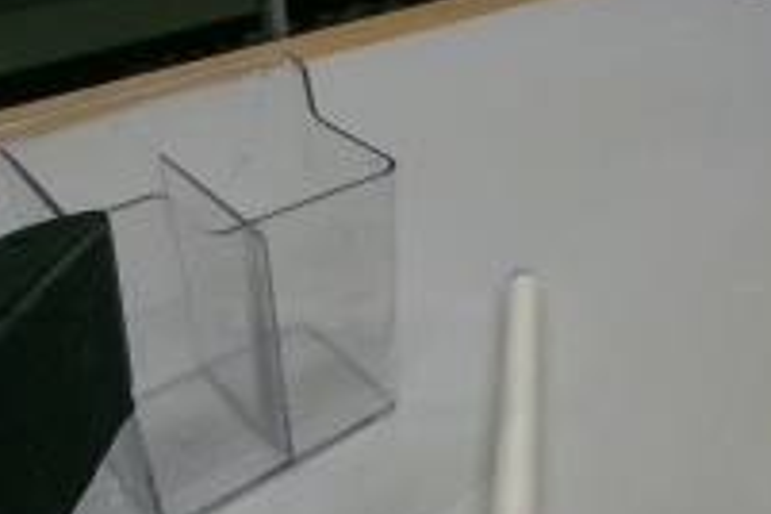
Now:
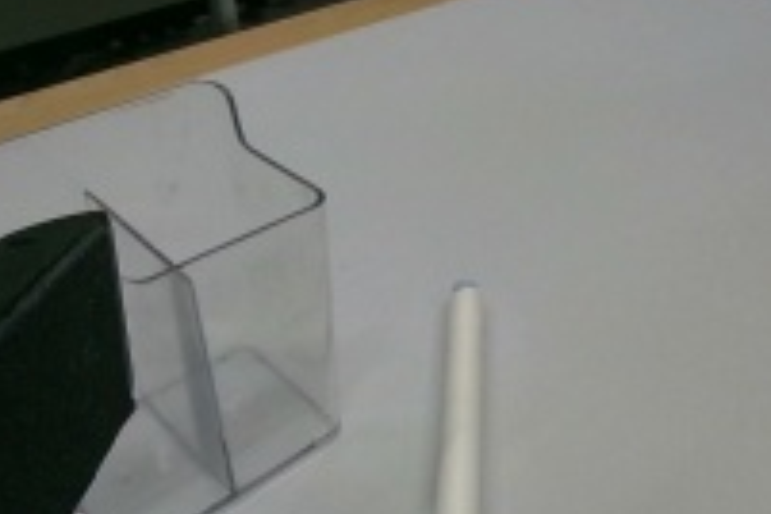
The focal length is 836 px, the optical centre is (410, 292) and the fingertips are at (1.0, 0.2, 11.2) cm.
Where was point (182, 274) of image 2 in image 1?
[255, 230]
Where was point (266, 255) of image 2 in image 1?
[335, 221]
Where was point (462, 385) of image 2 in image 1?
[519, 367]
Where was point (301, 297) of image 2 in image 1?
[363, 271]
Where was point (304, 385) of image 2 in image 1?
[362, 362]
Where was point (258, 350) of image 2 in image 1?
[315, 328]
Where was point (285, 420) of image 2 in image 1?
[343, 393]
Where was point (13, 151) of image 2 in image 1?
[97, 113]
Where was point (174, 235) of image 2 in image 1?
[246, 196]
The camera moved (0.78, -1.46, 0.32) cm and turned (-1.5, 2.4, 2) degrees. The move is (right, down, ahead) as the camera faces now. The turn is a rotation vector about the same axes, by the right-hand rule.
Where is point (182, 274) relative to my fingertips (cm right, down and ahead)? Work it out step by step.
Match in image 1: (255, 230)
Lens distortion: small
Corrected for the turn = (255, 230) rotated by (1.5, -2.4, -2) degrees = (216, 213)
Parallax in y = 213 - 274 = -61 px
Pixels from centre = 213 - 292 = -79 px
Depth = (focal length · move down - pixels from centre · move ahead) / parallax = (836 · (-1.46) - (-79) · 0.32) / (-61) = (-1220.56 - (-25.28)) / (-61) = -1195.28 / (-61) = 19.6 cm
Right of the camera = (x - centre x) · depth / focal length = (182 - 410) · 19.6 / 836 = -5.3 cm
Down from the camera = (y - centre y) · depth / focal length = (274 - 292) · 19.6 / 836 = -0.4 cm
Offset = (right, down, depth) - fingertips = (-5.3, -0.4, 19.6) - (1.0, 0.2, 11.2) = (-6.3, -0.6, 8.4) cm
Would the fingertips close on that exact spot? no
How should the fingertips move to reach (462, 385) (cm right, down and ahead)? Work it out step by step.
Match in image 1: (519, 367)
Lens distortion: small
Corrected for the turn = (519, 367) rotated by (1.5, -2.4, -2) degrees = (486, 341)
Parallax in y = 341 - 385 = -44 px
Pixels from centre = 341 - 292 = 49 px
Depth = (focal length · move down - pixels from centre · move ahead) / parallax = (836 · (-1.46) - 49 · 0.32) / (-44) = (-1220.56 - 15.68) / (-44) = -1236.24 / (-44) = 28.1 cm
Right of the camera = (x - centre x) · depth / focal length = (462 - 410) · 28.1 / 836 = 1.7 cm
Down from the camera = (y - centre y) · depth / focal length = (385 - 292) · 28.1 / 836 = 3.1 cm
Offset = (right, down, depth) - fingertips = (1.7, 3.1, 28.1) - (1.0, 0.2, 11.2) = (0.7, 2.9, 16.9) cm
Would the fingertips close on that exact spot? no
